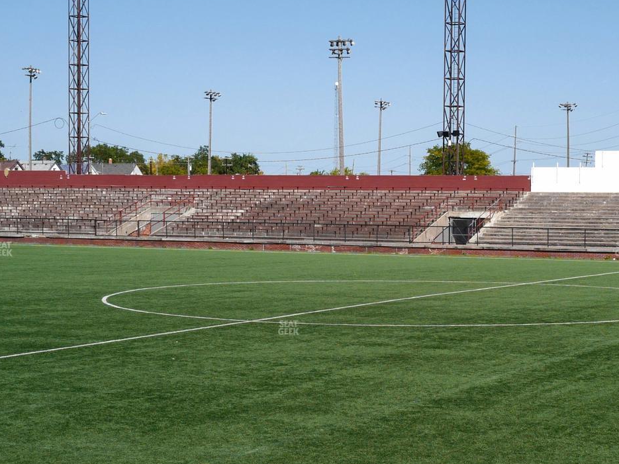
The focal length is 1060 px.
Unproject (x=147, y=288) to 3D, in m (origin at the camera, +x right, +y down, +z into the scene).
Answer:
(-3.35, 1.21, 22.96)

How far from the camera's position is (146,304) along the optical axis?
63.2ft

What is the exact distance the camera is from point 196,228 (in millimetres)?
56169

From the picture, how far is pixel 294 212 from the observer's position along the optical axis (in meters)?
57.0

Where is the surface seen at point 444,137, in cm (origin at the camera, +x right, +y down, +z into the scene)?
(797, -557, 6212)

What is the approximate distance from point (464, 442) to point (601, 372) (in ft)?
11.9

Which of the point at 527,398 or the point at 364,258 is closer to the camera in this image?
the point at 527,398

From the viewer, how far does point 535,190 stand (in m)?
54.2

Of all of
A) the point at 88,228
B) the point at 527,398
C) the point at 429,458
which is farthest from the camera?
the point at 88,228

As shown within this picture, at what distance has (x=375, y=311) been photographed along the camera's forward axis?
58.0ft

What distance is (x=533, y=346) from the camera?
43.0 feet

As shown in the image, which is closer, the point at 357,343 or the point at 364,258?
the point at 357,343

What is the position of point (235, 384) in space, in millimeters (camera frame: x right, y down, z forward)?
(-710, 1492, 10513)

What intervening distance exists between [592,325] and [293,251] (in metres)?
28.8

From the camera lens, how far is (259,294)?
70.3 feet

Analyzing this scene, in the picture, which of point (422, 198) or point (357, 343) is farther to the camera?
point (422, 198)

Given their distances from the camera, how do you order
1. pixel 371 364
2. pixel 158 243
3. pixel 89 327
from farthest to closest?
pixel 158 243, pixel 89 327, pixel 371 364

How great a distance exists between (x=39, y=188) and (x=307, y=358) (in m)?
58.4

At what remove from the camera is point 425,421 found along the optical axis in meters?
8.61

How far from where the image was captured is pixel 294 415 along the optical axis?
894 centimetres

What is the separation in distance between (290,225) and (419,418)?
140 ft

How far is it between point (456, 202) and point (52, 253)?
2199 centimetres

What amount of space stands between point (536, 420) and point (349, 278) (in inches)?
703
